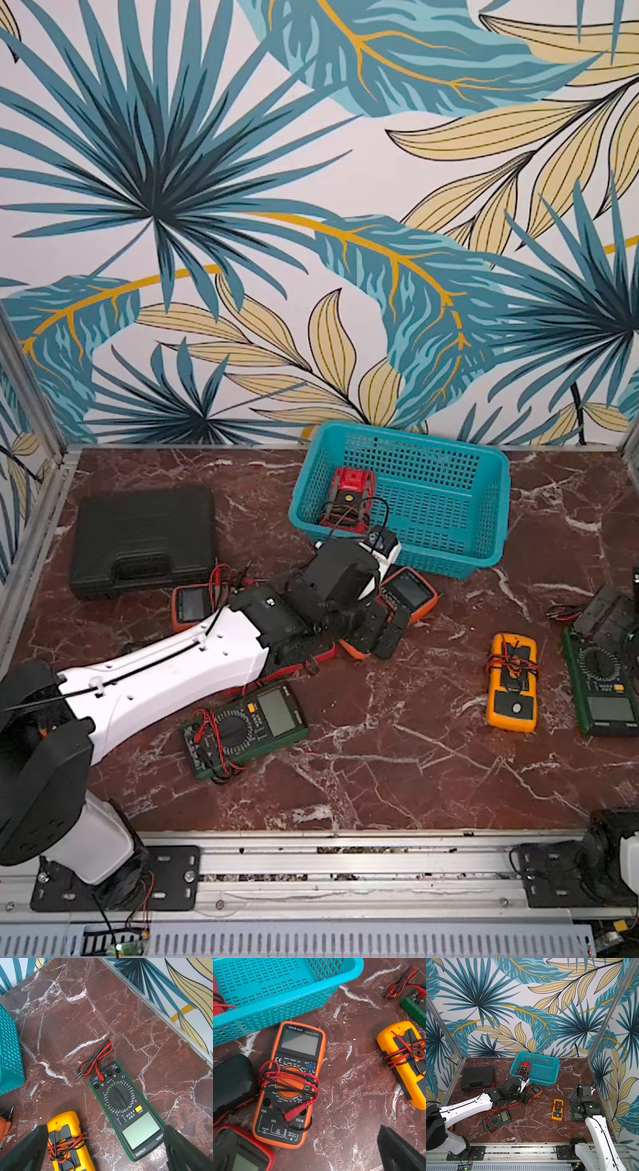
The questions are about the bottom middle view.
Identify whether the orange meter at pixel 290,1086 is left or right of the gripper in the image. left
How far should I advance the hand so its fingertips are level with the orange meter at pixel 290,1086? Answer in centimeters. approx. 10.3 cm
